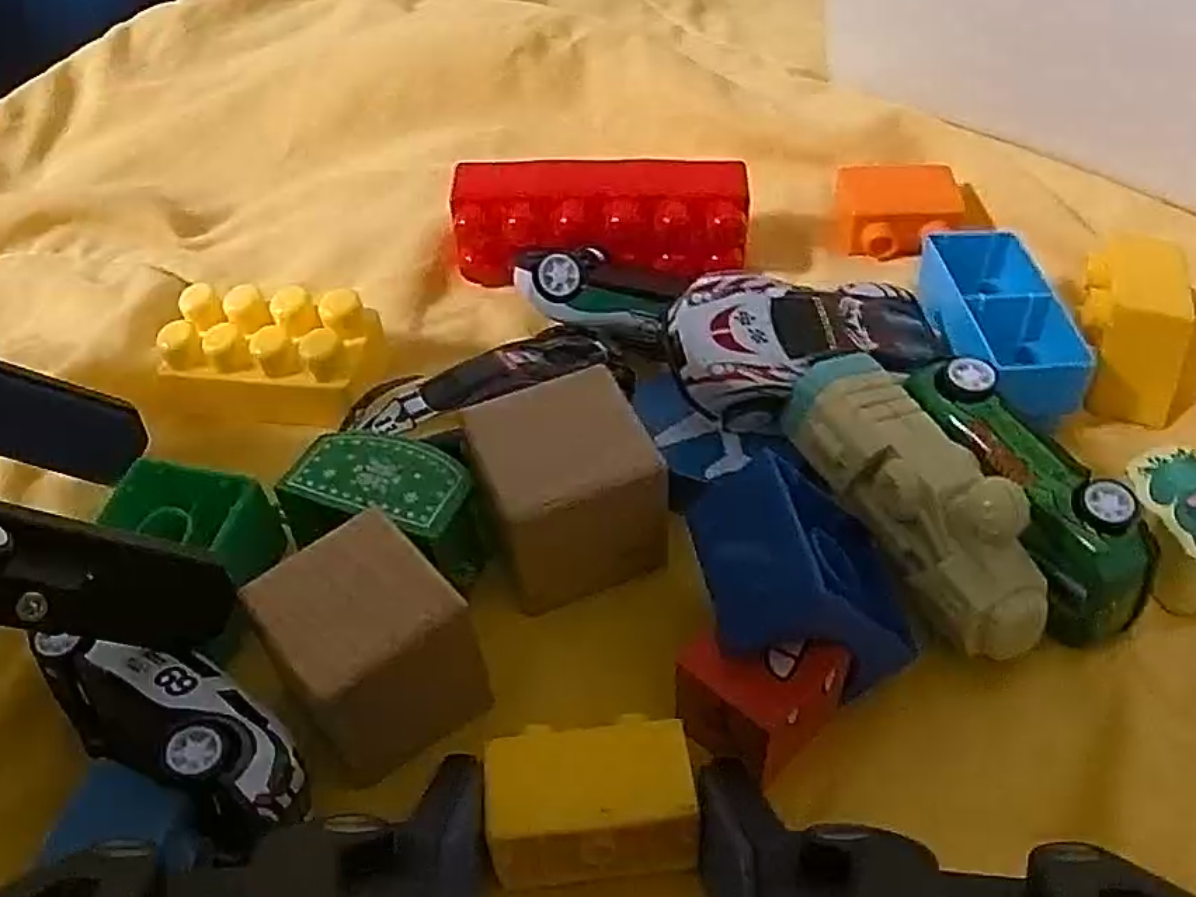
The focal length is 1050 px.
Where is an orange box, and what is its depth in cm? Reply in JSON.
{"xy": [882, 207], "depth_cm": 24.5}
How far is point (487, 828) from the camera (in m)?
0.146
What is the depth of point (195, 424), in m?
0.223
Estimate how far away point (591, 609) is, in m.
0.188
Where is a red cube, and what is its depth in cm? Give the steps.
Pixel: (757, 713)
Edges: (676, 702), (830, 715)
Apparent size = sqrt((830 - 676)**2 + (715 - 702)**2) = 155 px
True size ~ 2.4 cm
Depth = focal length * true size / apparent size = 1050 * 2.4 / 155 = 16.3 cm
